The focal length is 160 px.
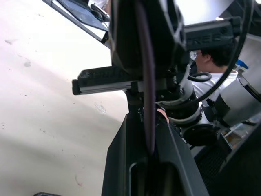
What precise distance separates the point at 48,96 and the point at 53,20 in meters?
0.325

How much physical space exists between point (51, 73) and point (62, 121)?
10.2 cm

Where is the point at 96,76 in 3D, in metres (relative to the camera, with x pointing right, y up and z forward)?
(-0.023, 0.014, 0.110)

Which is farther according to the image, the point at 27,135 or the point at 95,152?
the point at 95,152

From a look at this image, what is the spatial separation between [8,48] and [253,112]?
39.7cm

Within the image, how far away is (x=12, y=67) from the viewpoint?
0.739 feet

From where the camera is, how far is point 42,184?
5.76 inches

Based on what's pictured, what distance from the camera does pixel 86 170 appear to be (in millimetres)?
185

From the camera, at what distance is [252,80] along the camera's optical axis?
0.770ft

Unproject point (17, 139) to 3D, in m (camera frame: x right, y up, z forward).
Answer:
(-0.113, -0.043, 0.160)

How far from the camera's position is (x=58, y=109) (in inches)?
8.87

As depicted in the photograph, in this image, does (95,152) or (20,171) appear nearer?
(20,171)

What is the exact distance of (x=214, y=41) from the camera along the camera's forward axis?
0.305ft

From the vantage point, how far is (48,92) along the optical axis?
0.777ft

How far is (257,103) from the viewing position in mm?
234

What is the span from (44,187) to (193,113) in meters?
0.231

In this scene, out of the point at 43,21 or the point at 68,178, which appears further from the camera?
the point at 43,21

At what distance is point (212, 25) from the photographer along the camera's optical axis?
3.67 inches

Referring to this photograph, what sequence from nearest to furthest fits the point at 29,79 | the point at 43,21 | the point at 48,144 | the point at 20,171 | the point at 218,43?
the point at 218,43 → the point at 20,171 → the point at 48,144 → the point at 29,79 → the point at 43,21

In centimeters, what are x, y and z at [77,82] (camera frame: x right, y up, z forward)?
(-3.7, 1.0, 11.2)

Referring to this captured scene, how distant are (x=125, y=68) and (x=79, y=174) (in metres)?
0.156

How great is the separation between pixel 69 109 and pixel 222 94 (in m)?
0.254

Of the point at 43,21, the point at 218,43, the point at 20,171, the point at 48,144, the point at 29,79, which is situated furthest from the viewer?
the point at 43,21
